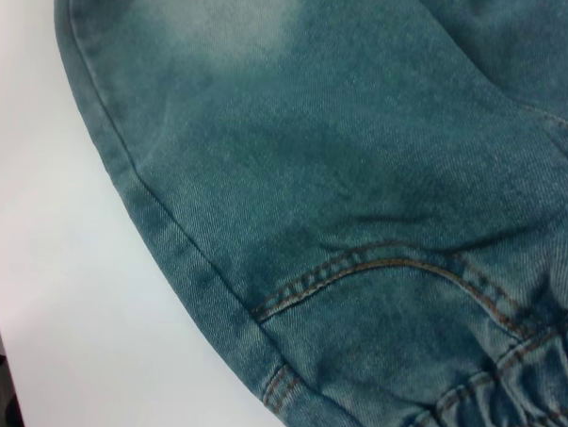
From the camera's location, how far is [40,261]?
31.3cm

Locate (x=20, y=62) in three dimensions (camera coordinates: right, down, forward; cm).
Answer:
(-17.5, -10.0, 38.4)

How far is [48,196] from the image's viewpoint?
0.33 meters

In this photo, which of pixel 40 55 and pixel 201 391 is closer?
pixel 201 391

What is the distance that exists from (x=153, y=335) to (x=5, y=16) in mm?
283

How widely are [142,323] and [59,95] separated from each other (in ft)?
0.54

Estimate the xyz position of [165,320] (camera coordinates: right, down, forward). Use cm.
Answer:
(-5.7, 5.1, 27.2)

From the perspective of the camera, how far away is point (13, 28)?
40.4 centimetres

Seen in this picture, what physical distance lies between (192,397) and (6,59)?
0.904 feet

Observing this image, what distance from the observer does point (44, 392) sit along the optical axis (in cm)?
27.9

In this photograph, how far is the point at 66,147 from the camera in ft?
1.11

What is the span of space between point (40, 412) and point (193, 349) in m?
0.08

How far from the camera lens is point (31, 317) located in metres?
0.30

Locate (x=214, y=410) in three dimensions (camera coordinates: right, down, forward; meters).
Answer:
(-0.030, 0.085, 0.245)

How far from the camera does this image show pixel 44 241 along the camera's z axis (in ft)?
1.04

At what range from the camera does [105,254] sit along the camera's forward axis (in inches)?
11.79

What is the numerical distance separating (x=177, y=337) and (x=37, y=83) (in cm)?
20.5

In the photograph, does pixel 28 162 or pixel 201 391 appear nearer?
pixel 201 391

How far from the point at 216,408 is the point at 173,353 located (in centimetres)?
3.4

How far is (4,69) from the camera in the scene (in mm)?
387
